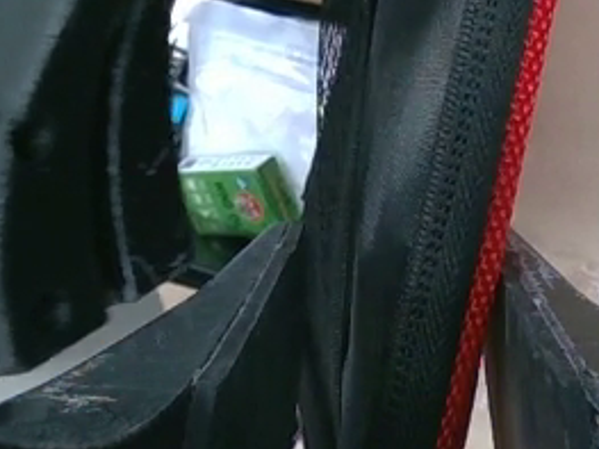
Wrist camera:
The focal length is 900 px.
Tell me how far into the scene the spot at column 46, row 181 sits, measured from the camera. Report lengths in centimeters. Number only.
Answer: 15.7
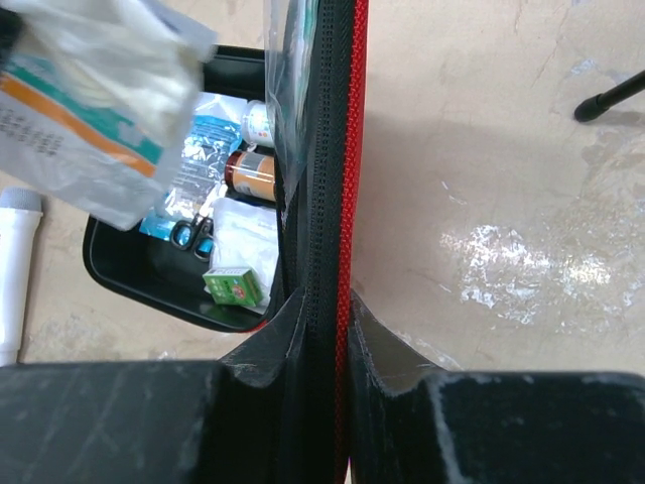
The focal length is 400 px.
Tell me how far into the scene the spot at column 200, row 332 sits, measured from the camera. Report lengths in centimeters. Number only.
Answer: 44.4
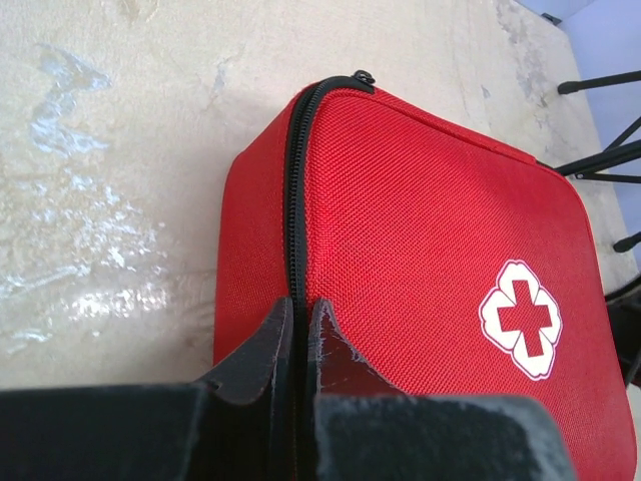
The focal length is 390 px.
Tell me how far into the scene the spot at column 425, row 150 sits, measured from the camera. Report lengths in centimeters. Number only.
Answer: 20.0
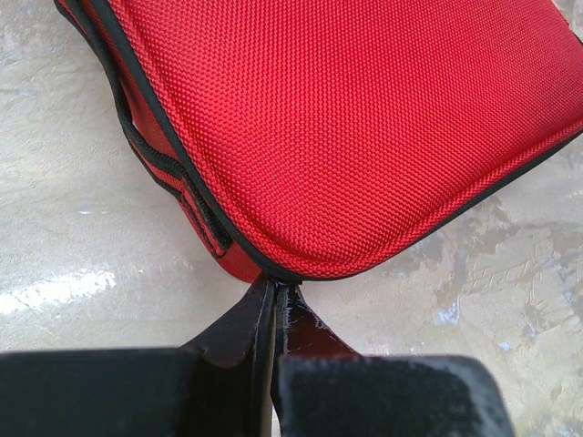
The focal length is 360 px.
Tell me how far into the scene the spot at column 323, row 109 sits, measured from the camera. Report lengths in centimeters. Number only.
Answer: 11.9
